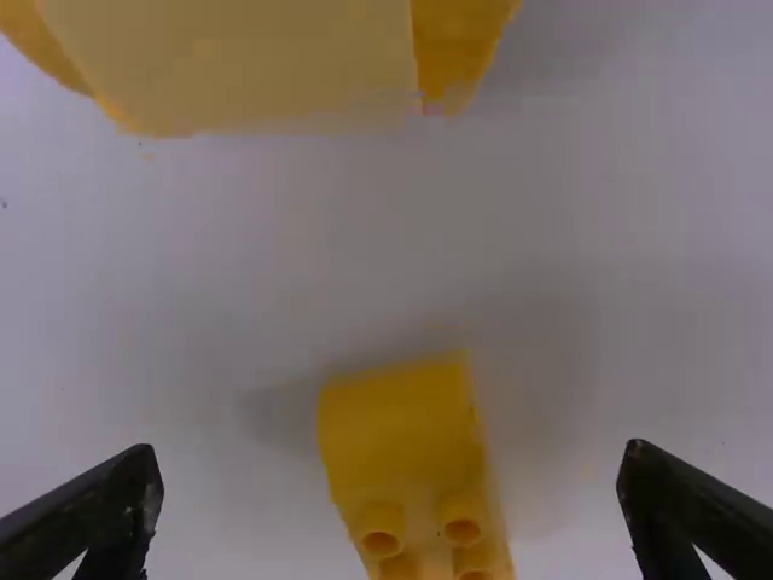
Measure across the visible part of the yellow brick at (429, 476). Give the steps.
Real size ≈ 3.1 cm
Edges: (330, 498), (489, 464)
Size in the image = √((489 − 330)² + (498 − 464)²) = 163 px
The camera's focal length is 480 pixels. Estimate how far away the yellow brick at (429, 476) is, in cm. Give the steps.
Distance = focal length × real size / size in the image = 480 × 3.1 / 163 = 9.1 cm
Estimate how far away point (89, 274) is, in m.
0.09
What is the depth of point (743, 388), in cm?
10.1
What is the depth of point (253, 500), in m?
0.12
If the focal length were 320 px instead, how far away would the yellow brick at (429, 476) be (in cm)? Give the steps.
Distance = focal length × real size / size in the image = 320 × 3.1 / 163 = 6.1 cm
